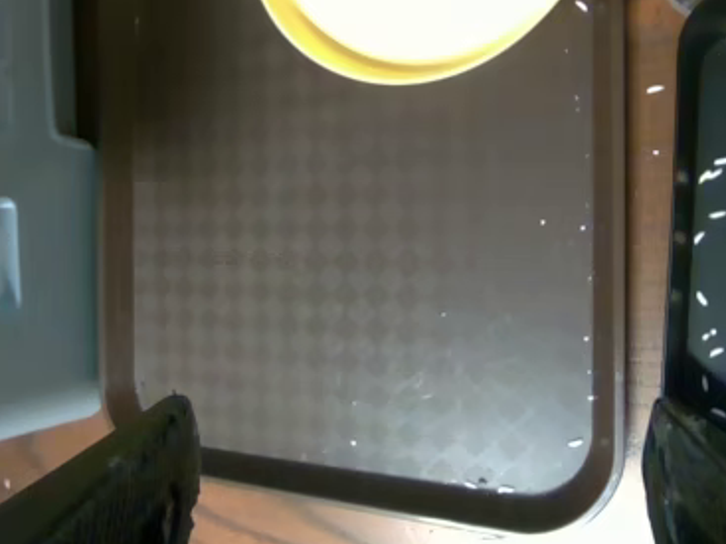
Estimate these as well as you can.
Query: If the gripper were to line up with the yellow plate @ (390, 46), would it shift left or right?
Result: left
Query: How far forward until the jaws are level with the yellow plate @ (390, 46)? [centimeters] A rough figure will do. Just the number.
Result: 26
